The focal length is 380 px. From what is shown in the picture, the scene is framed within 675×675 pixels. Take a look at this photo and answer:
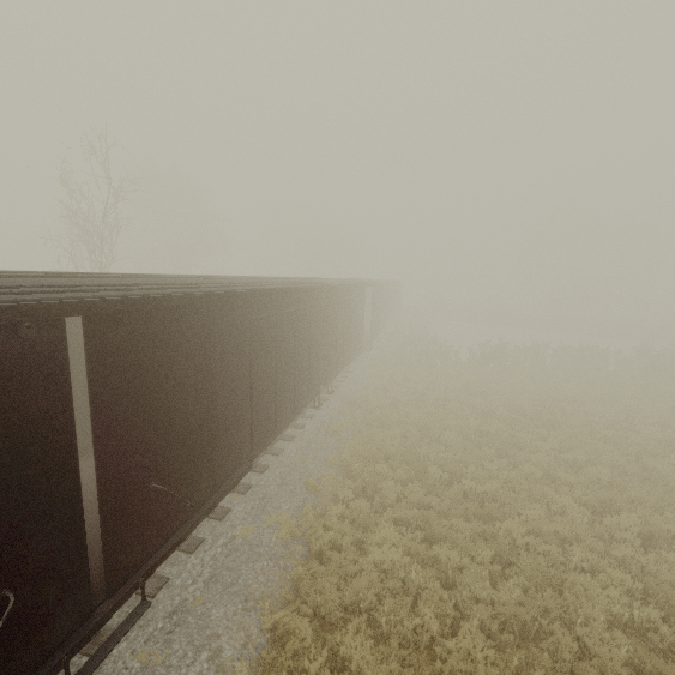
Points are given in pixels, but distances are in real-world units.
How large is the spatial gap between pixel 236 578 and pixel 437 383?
1554 centimetres

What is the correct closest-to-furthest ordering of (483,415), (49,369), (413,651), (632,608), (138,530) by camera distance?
(49,369) < (138,530) < (413,651) < (632,608) < (483,415)

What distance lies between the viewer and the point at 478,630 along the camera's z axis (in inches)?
238

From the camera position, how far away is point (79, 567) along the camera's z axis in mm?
3924

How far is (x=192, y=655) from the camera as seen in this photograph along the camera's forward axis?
203 inches

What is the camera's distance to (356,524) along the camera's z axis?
833 cm

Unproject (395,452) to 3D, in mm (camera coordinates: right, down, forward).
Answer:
(1791, 3647, 12125)

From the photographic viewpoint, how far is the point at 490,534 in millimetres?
8511

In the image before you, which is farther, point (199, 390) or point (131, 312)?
point (199, 390)

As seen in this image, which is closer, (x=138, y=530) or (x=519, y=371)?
(x=138, y=530)

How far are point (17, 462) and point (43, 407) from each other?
50 cm

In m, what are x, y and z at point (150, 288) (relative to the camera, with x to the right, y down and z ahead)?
(-2.51, -0.65, 5.03)

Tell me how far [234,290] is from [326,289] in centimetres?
691

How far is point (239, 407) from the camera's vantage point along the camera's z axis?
290 inches

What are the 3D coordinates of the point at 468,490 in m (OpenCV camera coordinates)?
(3.40, 4.03, 10.13)

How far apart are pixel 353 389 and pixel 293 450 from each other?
290 inches

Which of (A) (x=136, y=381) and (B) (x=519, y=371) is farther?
(B) (x=519, y=371)

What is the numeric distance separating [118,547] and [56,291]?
3066 mm

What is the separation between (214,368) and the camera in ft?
21.0

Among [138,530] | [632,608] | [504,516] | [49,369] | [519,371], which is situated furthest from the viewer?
[519,371]
